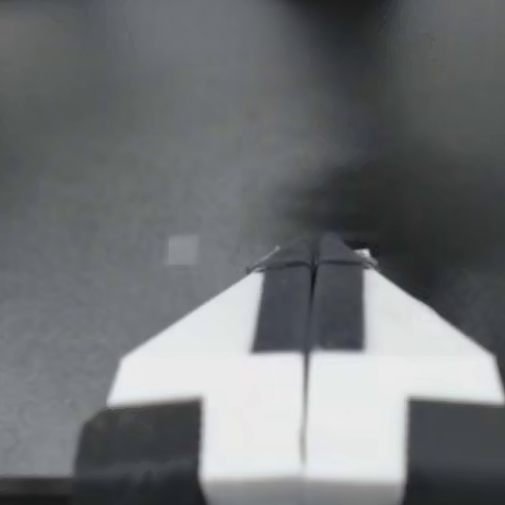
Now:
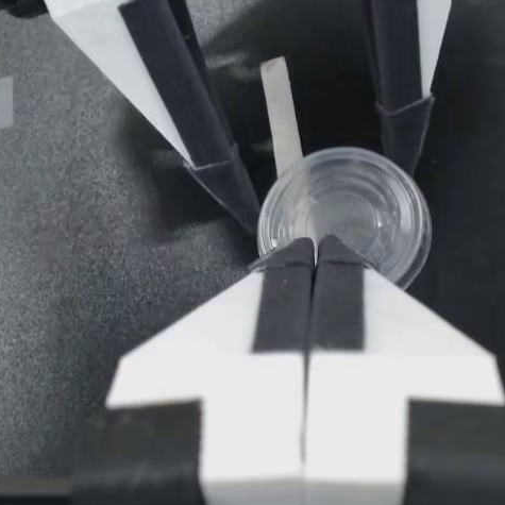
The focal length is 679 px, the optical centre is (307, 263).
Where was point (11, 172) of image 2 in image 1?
[191, 290]
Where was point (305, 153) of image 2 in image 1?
hidden
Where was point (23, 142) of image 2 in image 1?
[202, 274]
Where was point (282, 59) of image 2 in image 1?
[367, 250]
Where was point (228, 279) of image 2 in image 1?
hidden
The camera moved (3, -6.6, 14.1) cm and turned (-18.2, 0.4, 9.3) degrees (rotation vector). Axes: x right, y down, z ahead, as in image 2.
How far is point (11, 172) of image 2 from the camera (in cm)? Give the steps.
Same point in image 1: (191, 290)
Lens distortion: small
Without the rotation = (191, 290) rotated by (18.2, -0.4, -9.3) degrees = (170, 90)
Parallax in x = 170 − 11 = 159 px
Pixels from centre = 170 − 307 = -137 px
Depth = (focal length × move right − pixels from centre × move ahead) ÷ parallax = (679 × 3 − (-137) × 14.1) ÷ 159 = (2037 − (-1931.7)) ÷ 159 = 3968.7 ÷ 159 = 25.0 cm
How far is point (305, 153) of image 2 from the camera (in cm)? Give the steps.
Same point in image 1: hidden, so can't triangulate
Estimated depth ≈ 22.8 cm
